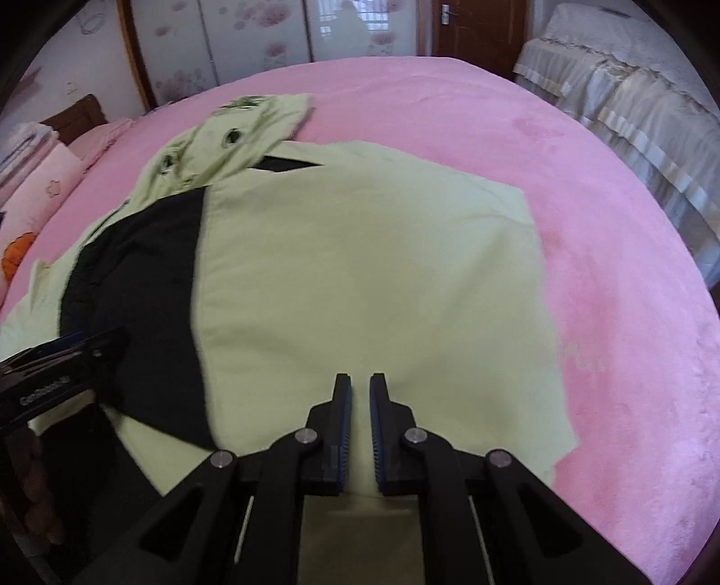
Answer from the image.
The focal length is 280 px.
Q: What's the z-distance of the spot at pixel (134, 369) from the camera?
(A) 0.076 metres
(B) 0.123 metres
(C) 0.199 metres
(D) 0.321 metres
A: B
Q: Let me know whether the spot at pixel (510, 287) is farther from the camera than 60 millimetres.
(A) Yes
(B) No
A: A
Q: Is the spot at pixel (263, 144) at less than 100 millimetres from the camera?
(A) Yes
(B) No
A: B
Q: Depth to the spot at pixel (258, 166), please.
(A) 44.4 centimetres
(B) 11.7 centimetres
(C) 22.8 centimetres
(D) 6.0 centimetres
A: C
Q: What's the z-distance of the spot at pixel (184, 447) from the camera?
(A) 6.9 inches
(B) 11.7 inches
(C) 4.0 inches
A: C
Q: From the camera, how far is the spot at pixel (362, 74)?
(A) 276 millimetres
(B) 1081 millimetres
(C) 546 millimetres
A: C
